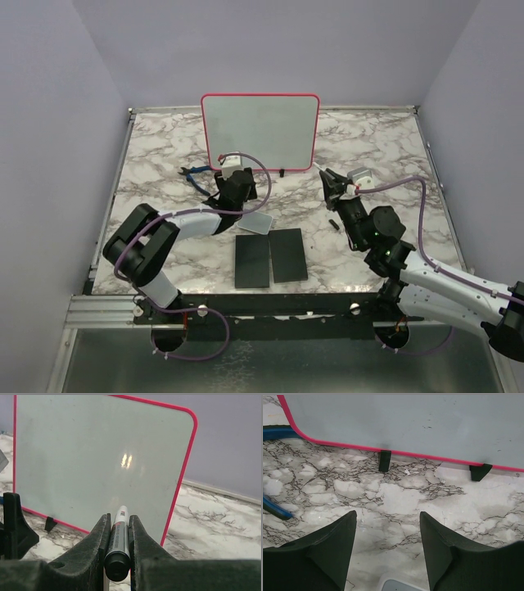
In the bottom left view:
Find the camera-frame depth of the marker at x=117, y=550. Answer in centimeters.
9.6 cm
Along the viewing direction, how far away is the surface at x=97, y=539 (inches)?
4.0 in
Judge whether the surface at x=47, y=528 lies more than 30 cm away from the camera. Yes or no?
yes
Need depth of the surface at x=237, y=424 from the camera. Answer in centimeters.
57.4 cm
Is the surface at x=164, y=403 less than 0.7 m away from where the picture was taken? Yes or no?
yes
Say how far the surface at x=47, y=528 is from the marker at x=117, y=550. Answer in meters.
0.439 m
